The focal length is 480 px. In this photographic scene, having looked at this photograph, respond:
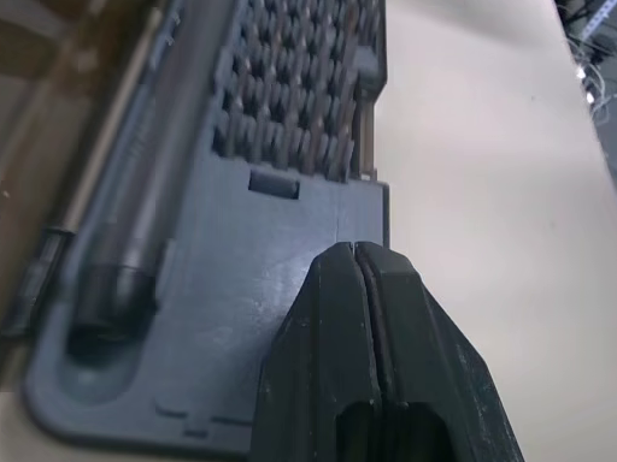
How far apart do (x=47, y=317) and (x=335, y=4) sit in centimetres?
14.0

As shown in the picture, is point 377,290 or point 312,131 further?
point 312,131

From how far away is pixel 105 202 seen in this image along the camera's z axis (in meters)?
0.107

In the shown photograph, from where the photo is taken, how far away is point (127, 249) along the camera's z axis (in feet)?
0.329

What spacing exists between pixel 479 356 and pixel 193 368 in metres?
0.060

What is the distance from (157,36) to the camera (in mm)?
141

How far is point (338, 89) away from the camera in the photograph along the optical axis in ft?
0.483

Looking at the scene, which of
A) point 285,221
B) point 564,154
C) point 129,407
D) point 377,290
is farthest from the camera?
point 564,154

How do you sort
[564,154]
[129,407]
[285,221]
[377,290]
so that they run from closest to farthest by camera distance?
[377,290], [129,407], [285,221], [564,154]

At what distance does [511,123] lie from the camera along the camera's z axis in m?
0.188

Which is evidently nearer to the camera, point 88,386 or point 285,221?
point 88,386

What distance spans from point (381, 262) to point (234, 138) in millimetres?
67

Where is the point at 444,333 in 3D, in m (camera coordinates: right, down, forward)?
(0.019, 0.014, 0.066)

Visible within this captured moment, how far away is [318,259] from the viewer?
3.40 inches

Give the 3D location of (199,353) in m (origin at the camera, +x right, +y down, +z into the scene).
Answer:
(-0.023, 0.026, 0.101)

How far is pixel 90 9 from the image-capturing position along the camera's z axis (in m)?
0.143

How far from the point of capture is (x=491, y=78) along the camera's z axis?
0.200 metres

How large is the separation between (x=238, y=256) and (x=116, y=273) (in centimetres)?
2.7

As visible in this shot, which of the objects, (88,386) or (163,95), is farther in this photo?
(163,95)

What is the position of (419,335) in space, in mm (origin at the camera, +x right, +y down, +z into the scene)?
(15, 14, 64)

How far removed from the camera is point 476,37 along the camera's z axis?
0.698ft

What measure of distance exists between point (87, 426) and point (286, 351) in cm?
5.2

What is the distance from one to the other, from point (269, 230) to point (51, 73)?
75 mm
